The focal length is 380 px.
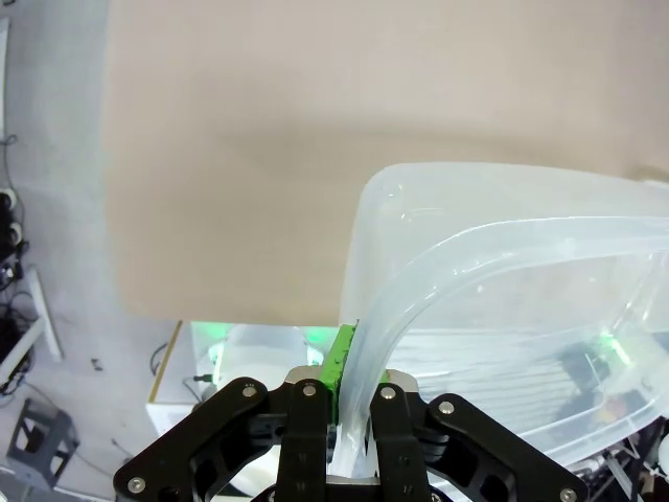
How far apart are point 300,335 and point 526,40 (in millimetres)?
508

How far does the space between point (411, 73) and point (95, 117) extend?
1.199 meters

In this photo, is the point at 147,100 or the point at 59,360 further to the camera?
the point at 59,360

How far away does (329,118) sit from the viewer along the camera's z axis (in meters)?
0.338

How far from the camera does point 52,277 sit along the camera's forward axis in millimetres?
1288

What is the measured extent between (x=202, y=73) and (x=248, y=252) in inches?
7.31

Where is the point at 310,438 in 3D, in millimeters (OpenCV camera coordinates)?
(-6, 47, 90)

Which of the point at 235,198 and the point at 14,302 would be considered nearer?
the point at 235,198

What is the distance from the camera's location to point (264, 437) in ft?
0.349

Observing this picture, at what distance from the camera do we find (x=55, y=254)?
1250 millimetres

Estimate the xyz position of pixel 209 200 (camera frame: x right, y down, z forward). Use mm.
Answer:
(-124, -56, 360)

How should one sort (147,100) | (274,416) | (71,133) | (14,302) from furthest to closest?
(14,302) → (71,133) → (147,100) → (274,416)

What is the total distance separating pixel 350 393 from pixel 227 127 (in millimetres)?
292

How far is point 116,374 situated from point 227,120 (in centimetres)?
165.6

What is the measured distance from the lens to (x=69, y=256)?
126.2 centimetres

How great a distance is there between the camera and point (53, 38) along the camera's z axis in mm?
902

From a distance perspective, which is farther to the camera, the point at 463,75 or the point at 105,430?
the point at 105,430

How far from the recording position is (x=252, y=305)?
415 mm

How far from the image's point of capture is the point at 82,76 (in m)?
0.992

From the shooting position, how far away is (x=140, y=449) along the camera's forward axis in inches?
69.33

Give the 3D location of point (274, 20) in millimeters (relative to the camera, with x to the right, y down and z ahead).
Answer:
(-54, -213, 294)

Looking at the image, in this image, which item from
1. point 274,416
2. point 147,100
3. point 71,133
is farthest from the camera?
point 71,133

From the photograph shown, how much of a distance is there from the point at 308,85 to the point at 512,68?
0.210 metres
